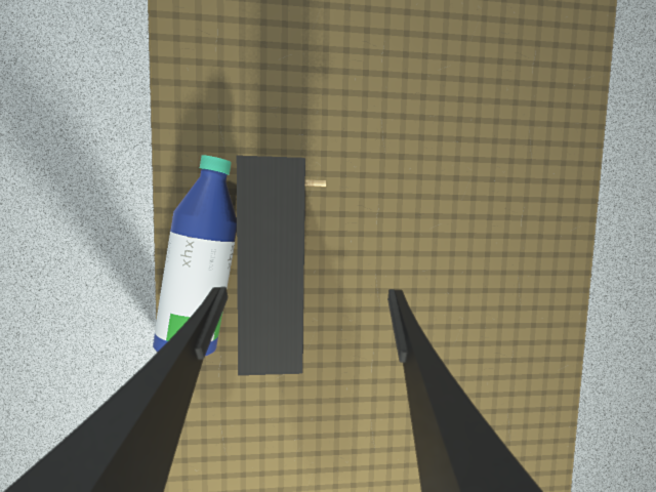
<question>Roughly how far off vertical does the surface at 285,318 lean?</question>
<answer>90°</answer>
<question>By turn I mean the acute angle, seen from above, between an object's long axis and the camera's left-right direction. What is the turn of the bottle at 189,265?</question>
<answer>79°</answer>
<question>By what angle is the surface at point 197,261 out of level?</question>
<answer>9°</answer>
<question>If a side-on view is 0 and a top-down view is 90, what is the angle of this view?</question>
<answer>82°</answer>
